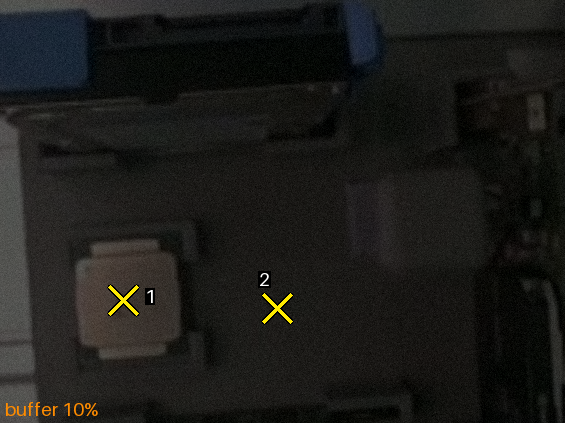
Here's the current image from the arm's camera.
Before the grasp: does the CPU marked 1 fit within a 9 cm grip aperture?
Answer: yes
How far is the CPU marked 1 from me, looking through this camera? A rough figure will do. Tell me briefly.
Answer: 35 cm.
